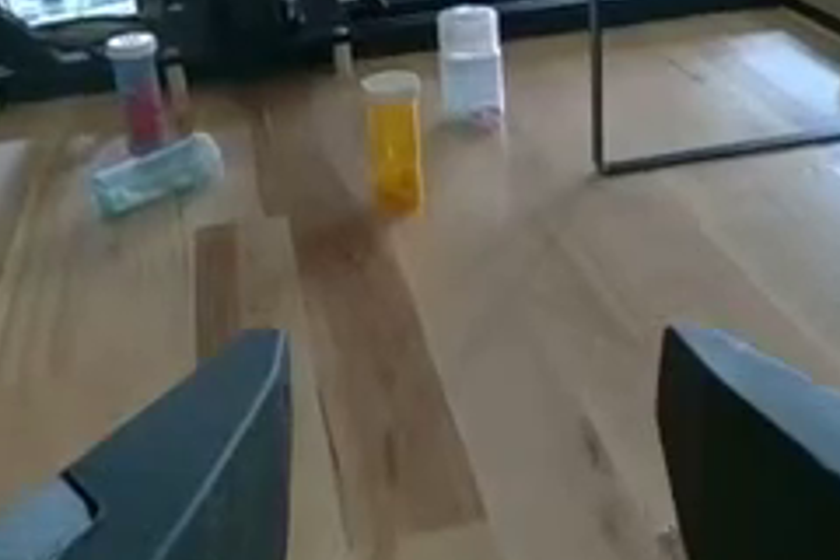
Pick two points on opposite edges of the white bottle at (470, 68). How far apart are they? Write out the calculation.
True span ≈ 6.3 cm
Endpoints: (470, 8), (470, 124)
Span in the image = 124 - 8 = 116 px
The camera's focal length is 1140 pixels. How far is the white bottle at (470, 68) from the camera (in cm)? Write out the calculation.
Depth = focal length * true span / span in the image = 1140 * 6.3 / 116 = 61.9 cm
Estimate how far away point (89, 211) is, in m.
0.562
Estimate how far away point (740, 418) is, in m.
0.087
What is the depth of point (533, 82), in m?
0.679
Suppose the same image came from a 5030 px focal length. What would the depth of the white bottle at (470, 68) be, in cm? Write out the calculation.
Depth = focal length * true span / span in the image = 5030 * 6.3 / 116 = 273.2 cm
